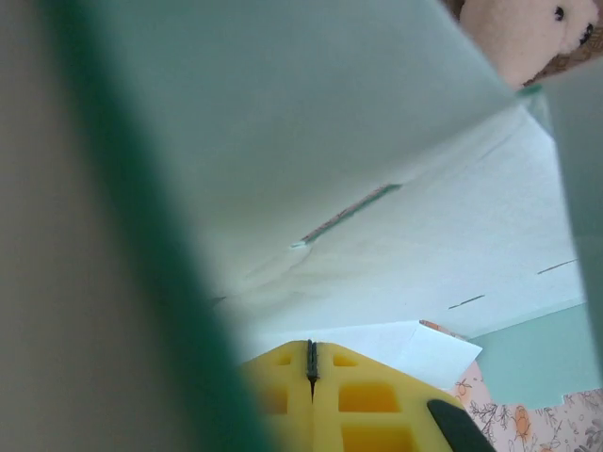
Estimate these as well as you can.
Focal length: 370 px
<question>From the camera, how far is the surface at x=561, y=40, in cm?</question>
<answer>The surface at x=561, y=40 sits about 35.9 centimeters away.</answer>
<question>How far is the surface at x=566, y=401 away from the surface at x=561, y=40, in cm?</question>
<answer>About 33.6 centimeters apart.</answer>
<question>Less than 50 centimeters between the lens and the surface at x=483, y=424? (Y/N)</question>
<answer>Y.</answer>
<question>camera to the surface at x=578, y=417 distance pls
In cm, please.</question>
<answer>Depth: 30.8 centimeters.</answer>
